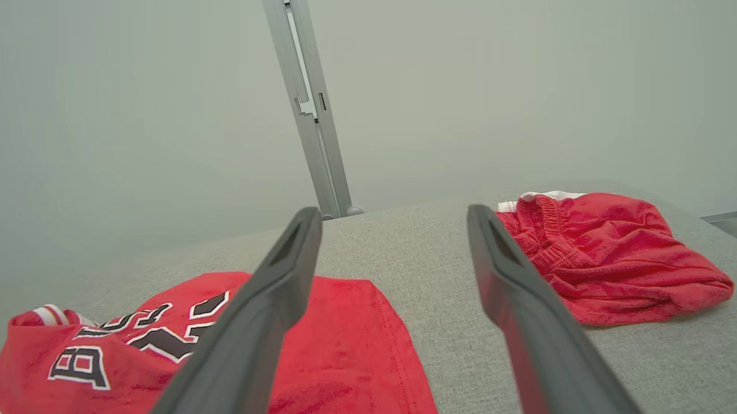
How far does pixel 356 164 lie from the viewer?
0.71 meters

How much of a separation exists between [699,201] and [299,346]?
93.7 centimetres

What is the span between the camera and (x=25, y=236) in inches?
30.67

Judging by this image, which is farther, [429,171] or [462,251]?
[429,171]

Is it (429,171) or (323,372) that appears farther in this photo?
(429,171)

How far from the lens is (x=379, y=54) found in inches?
24.22

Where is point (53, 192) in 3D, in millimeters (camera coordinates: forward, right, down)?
(734, -634, -29)

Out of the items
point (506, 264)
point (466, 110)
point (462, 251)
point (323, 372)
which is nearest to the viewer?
point (506, 264)

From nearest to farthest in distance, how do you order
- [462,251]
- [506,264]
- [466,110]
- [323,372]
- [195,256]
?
[506,264], [323,372], [462,251], [195,256], [466,110]

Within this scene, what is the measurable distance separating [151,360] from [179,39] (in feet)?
1.81

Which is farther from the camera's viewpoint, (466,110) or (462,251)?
(466,110)

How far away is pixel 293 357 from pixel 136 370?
105 mm

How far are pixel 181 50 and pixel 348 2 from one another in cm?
29.6

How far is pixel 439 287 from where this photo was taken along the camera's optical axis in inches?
13.12

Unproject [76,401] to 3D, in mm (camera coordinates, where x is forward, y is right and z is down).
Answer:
(245, -193, 129)

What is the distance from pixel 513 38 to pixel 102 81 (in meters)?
0.72

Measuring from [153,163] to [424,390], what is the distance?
2.228ft

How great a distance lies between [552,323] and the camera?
0.232ft

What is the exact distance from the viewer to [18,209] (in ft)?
2.46

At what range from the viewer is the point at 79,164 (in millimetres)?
707

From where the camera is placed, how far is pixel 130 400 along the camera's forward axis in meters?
0.25

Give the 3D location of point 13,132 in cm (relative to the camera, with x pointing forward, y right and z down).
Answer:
(67.5, -66.8, -14.0)

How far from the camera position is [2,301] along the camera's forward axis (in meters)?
0.46
